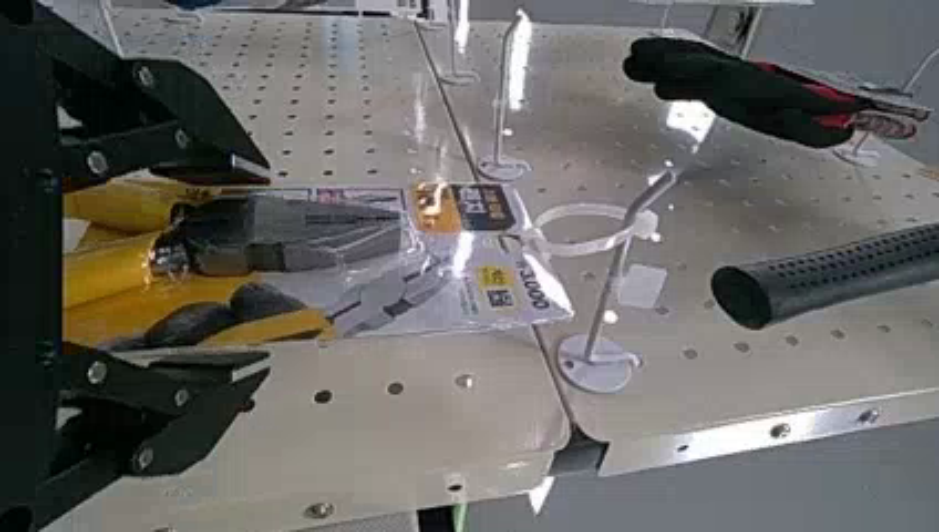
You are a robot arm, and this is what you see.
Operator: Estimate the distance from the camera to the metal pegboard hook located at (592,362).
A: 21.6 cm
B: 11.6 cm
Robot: A
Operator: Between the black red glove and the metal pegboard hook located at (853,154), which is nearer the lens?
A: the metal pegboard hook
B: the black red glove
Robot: B
